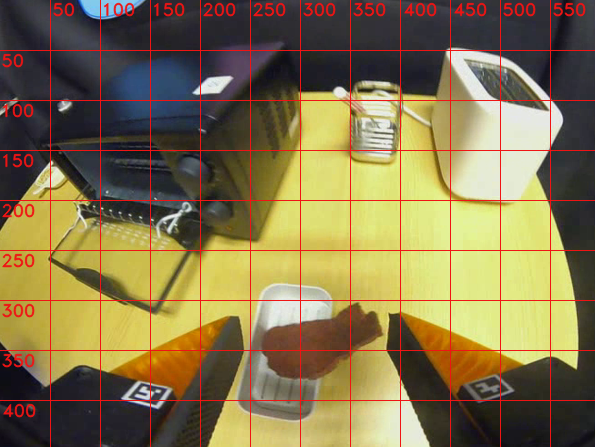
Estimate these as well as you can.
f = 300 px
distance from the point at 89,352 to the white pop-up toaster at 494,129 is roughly 616 mm
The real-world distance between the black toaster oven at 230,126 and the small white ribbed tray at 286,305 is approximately 212 mm.
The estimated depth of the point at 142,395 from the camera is 66 mm.
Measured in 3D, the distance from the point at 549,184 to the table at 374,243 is 564 mm.
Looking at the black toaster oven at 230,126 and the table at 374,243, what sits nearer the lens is the black toaster oven.
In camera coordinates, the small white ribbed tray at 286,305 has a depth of 304 mm.
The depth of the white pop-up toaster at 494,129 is 260 mm.
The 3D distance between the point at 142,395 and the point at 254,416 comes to 248 mm.
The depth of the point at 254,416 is 245 mm.
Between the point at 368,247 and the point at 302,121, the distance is 310 mm.
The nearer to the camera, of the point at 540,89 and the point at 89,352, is the point at 540,89.
